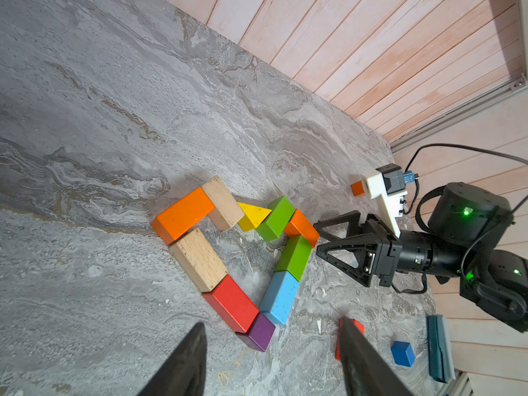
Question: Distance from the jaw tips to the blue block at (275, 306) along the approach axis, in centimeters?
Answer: 12.9 cm

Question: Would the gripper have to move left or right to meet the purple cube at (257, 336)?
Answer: Left

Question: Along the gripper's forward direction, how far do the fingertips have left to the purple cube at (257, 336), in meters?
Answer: 0.097 m

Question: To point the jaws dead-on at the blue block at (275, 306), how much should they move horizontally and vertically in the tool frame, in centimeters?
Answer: Right by 0.3 cm, then down by 14.3 cm

